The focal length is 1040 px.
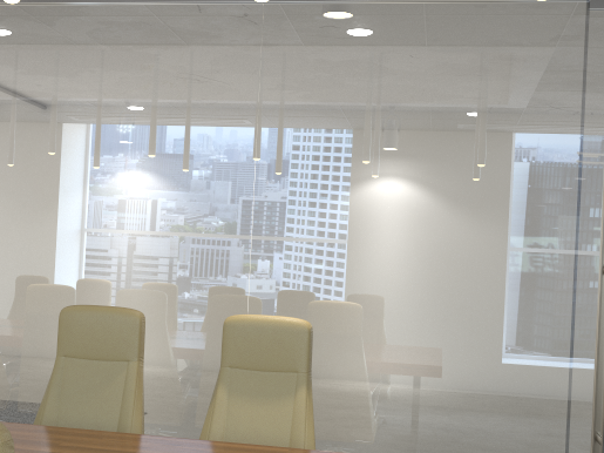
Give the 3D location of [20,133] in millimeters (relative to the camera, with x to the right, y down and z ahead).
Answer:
(-1912, -636, 6952)

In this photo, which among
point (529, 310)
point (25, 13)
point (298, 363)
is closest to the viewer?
point (298, 363)

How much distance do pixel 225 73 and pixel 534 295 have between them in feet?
7.84

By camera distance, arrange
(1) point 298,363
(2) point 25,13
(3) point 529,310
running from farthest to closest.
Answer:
(2) point 25,13 > (3) point 529,310 > (1) point 298,363

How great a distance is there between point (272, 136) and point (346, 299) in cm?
115

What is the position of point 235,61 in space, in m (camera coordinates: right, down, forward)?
(-0.44, -1.07, 6.78)

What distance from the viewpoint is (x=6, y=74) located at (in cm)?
698

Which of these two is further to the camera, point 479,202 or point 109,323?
point 479,202

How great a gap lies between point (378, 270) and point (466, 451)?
1228 millimetres

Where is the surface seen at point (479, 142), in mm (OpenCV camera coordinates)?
(1083, -515, 6555)

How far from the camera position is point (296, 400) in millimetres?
4873

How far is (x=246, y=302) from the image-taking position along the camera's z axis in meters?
6.69

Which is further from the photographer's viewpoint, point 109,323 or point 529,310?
point 529,310

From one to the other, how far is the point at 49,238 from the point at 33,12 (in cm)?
155

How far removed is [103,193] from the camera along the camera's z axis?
22.5ft

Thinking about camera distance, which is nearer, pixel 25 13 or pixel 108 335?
pixel 108 335

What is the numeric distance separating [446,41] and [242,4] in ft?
4.36

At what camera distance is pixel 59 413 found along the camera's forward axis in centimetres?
490

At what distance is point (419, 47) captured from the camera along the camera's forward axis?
261 inches

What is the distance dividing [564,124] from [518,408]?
1.74 meters

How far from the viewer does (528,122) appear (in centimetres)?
652

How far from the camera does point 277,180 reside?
6.71 meters

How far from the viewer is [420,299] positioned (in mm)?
6553
